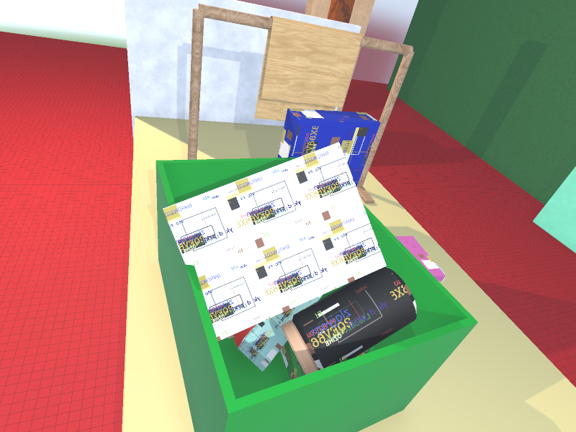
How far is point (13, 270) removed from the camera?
4.331 feet

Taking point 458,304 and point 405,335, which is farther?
point 405,335

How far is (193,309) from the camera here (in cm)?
35.7

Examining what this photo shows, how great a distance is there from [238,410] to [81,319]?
3.945 feet

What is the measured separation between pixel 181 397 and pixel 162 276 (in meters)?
0.223

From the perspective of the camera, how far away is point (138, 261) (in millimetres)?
650

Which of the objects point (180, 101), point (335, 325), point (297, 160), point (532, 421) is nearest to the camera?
point (335, 325)

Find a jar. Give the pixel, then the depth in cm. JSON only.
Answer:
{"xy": [351, 320], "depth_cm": 37.1}

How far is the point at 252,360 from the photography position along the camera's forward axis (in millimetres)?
441

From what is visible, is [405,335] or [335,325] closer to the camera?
[335,325]

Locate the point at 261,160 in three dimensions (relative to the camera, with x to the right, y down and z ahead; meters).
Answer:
(-0.049, -0.099, 0.609)

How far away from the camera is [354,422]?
1.444 feet

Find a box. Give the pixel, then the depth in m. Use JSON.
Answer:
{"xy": [276, 239], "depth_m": 0.389}

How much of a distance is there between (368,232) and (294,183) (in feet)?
0.348

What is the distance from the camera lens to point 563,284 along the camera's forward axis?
1996mm

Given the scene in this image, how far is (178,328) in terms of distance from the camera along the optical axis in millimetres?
487

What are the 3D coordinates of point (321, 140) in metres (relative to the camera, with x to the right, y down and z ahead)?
(0.065, -0.147, 0.660)

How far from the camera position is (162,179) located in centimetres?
49.6

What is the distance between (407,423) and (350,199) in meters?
0.359
